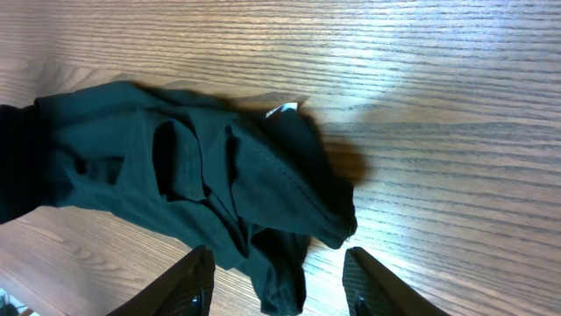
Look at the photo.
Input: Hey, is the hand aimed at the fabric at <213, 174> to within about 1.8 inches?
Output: no
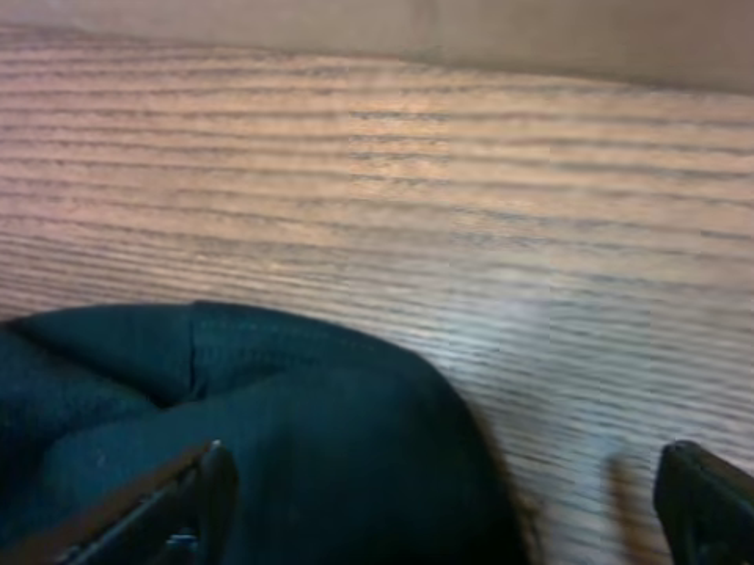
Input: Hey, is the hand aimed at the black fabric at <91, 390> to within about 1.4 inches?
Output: no
